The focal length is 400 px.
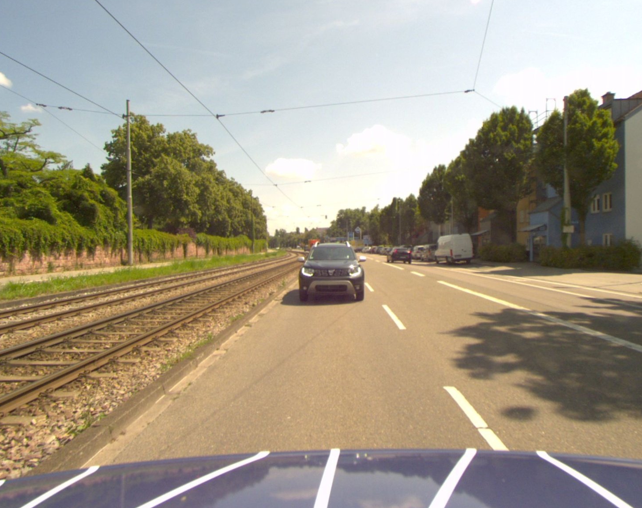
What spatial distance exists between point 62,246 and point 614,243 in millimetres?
31807

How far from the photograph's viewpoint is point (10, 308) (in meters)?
10.8

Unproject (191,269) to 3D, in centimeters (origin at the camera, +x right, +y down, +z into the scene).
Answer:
(-756, 90, 2399)

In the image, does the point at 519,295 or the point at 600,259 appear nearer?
the point at 519,295

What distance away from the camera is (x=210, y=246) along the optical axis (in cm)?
5063

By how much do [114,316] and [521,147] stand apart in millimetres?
32248

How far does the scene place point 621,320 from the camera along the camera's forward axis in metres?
8.21

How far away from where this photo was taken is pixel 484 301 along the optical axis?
1103 cm

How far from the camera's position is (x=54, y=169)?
4041cm

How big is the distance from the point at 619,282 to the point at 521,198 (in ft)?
59.0

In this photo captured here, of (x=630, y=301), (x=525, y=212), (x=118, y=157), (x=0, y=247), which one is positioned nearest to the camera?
(x=630, y=301)

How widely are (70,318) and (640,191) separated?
97.5ft

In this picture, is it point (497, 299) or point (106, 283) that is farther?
point (106, 283)

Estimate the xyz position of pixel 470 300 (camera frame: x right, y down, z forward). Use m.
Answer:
(4.33, 1.32, 11.36)

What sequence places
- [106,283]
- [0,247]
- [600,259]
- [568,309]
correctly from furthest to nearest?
1. [600,259]
2. [0,247]
3. [106,283]
4. [568,309]

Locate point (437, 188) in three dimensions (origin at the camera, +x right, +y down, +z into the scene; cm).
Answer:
(1630, -907, 5480)

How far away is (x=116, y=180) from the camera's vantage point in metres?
49.4

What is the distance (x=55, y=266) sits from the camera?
21208mm

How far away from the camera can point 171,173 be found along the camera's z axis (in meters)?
42.9

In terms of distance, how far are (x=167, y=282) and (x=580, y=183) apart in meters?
28.3

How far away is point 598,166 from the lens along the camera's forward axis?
1049 inches

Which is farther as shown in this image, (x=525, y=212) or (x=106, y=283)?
(x=525, y=212)

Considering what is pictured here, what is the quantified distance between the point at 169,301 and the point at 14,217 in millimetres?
12879
